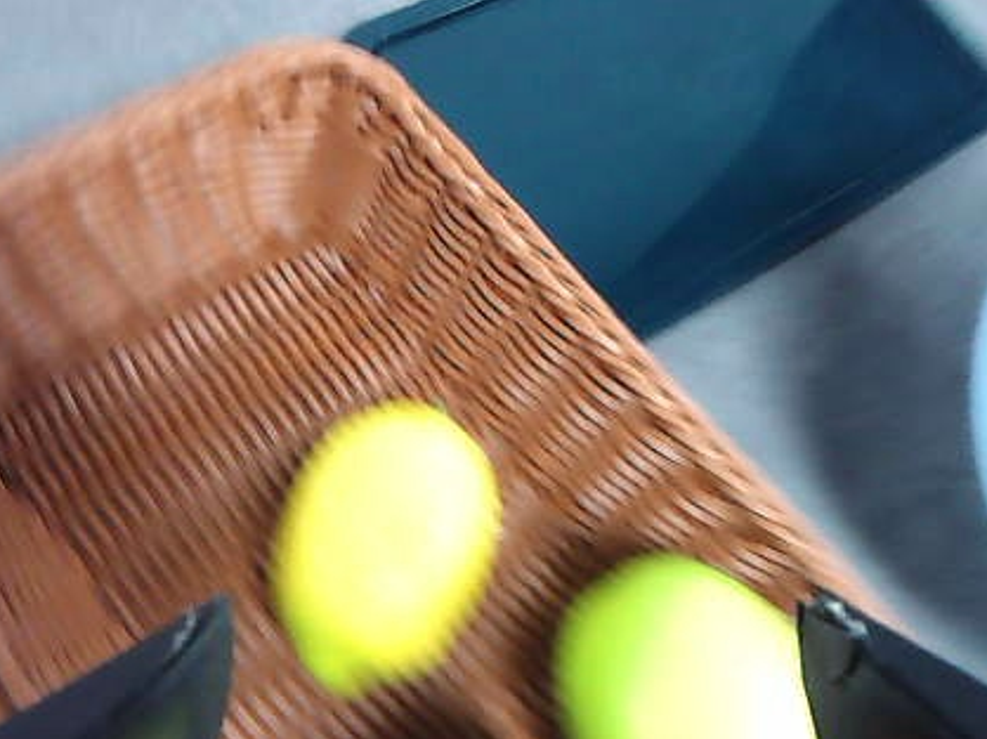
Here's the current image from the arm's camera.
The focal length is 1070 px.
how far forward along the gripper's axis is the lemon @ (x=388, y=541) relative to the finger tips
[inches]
5.5
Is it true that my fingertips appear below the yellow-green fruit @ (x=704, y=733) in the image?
No.
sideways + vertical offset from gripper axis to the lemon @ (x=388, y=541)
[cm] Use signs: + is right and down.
[-3.5, 6.0]
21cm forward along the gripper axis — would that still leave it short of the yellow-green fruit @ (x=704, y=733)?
No.
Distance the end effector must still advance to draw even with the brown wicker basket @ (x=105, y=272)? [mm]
218
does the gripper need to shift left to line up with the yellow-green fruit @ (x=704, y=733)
No.
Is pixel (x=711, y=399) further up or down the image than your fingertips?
Up.
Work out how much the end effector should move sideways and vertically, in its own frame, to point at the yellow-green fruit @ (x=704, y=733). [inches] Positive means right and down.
[1.8, 3.6]
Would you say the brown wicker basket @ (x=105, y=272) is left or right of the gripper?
left
